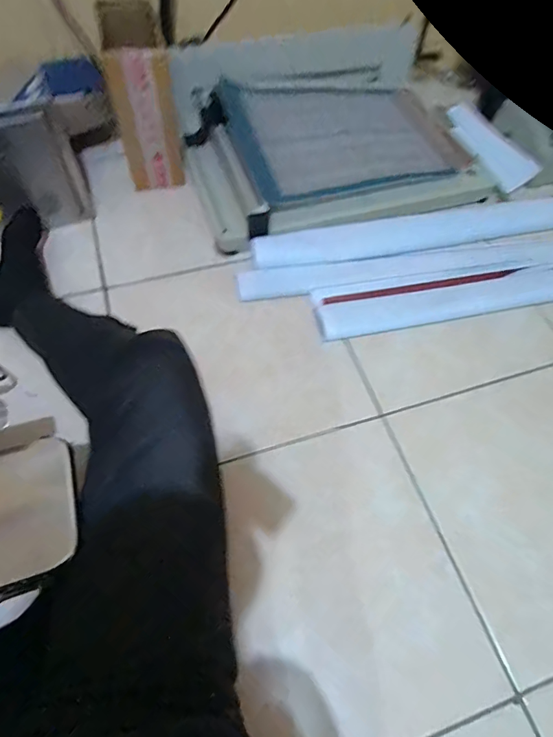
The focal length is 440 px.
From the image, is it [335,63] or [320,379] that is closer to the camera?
[320,379]

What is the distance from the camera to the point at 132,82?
0.81 meters

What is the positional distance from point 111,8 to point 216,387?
2.553 feet

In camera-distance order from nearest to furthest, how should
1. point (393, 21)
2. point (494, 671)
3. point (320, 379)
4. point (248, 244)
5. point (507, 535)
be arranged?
point (494, 671)
point (507, 535)
point (320, 379)
point (248, 244)
point (393, 21)

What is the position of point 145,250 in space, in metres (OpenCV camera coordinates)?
(-0.268, -0.240, 0.897)

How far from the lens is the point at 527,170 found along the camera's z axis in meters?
1.08

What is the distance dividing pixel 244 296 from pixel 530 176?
0.78 meters

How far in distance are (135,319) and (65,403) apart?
0.699 feet

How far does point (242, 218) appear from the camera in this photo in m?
0.89

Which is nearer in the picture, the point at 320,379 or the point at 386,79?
the point at 320,379

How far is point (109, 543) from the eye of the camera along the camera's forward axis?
45.5cm

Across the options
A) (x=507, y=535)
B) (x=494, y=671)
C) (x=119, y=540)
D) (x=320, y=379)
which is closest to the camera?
(x=119, y=540)

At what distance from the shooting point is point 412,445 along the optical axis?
0.71 metres

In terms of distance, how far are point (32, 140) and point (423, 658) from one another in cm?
102.7

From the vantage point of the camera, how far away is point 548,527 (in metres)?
0.66

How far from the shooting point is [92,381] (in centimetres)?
56.5

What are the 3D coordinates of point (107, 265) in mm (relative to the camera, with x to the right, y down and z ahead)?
(-339, -208, 884)

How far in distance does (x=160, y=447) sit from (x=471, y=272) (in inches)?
29.05

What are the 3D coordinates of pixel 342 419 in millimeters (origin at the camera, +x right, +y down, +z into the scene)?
(109, 85, 730)

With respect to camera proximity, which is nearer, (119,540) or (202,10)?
(119,540)

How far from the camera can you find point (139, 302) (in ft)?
2.82

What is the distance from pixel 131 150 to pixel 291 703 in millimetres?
999

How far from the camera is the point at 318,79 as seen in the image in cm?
116.3
